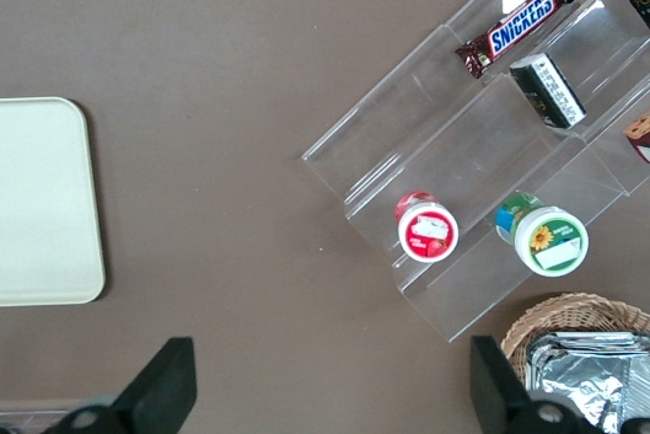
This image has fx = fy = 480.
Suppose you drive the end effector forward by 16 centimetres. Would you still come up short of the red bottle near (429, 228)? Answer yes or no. Yes
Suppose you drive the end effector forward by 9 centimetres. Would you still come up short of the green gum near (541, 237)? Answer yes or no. Yes
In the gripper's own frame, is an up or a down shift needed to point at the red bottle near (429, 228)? Down
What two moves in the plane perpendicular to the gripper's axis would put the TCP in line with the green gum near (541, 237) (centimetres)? 15 centimetres right / 2 centimetres down
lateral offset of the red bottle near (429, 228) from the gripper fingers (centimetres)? 7 centimetres right
